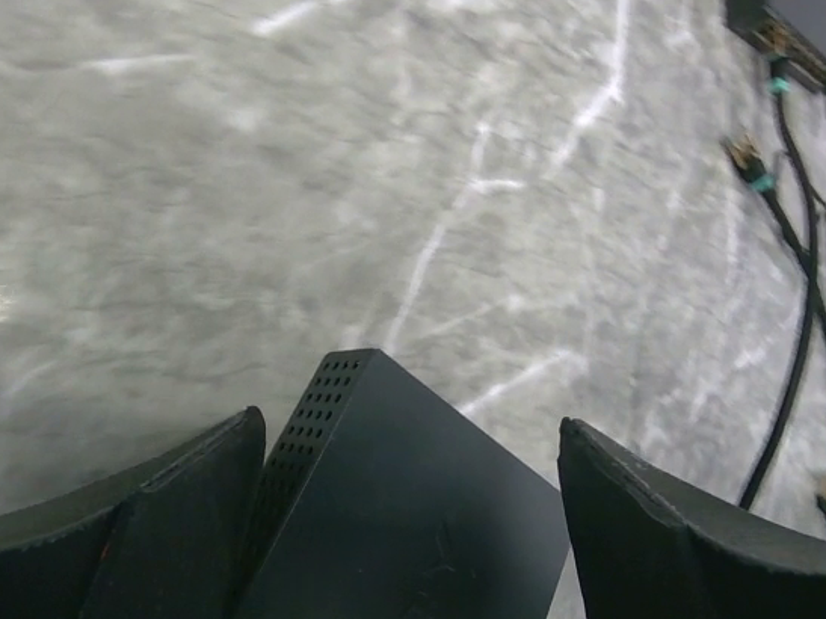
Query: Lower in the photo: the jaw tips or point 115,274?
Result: the jaw tips
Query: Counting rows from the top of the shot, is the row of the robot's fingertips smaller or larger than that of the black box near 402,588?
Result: smaller
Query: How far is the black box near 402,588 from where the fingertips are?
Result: about 1.5 in
